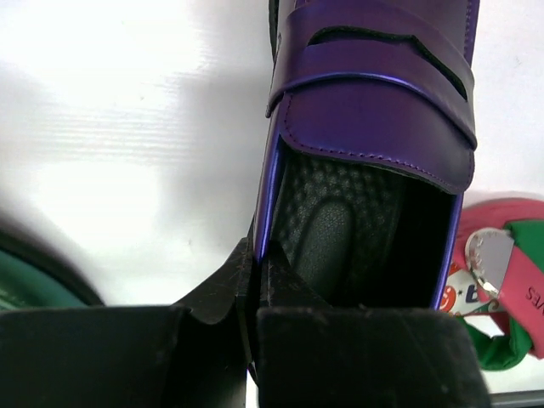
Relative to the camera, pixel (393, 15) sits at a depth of 113 millimetres.
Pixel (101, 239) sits 244 millimetres from the camera.
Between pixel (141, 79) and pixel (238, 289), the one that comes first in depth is pixel (238, 289).
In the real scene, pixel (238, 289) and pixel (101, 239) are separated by 196 millimetres, point to point.
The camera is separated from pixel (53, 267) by 232 millimetres.
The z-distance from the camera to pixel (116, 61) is 207 millimetres.
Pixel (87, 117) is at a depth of 215 millimetres.
